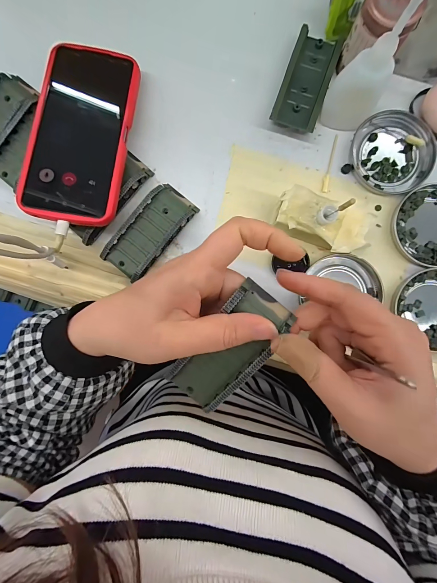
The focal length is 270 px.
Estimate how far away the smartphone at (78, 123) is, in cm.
24.5
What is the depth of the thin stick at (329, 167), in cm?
26.6
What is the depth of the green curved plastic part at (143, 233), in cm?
26.2
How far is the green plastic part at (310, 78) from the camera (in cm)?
26.0
